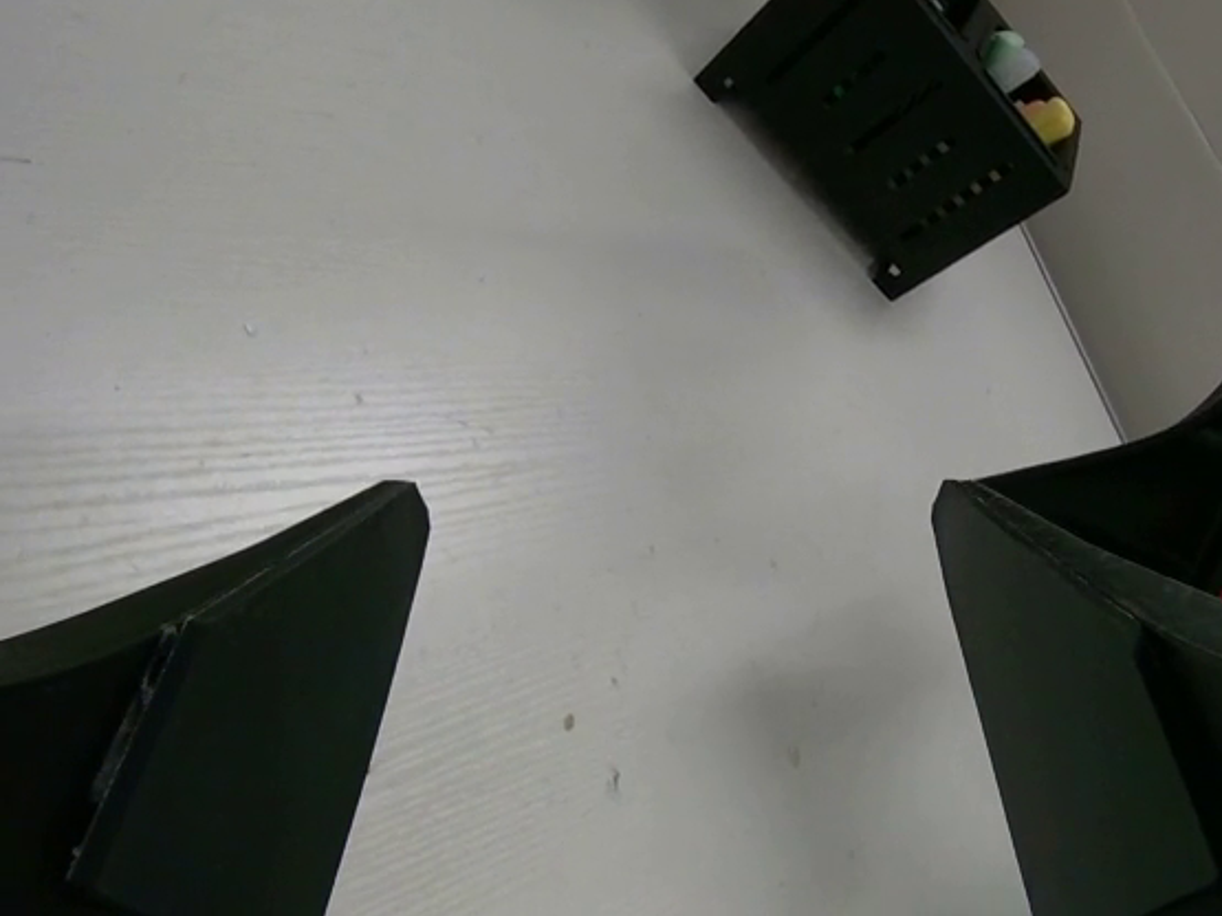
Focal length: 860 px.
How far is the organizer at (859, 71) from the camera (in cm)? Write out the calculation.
True size ≈ 14.8 cm
Edge pixels: (806, 175), (1003, 18)
Size in pixels = √((1003 - 806)² + (175 - 18)²) = 252 px
Distance = focal length × true size / size in pixels = 860 × 14.8 / 252 = 50.5 cm
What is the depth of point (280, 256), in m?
0.306
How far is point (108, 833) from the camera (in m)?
0.073
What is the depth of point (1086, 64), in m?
0.762
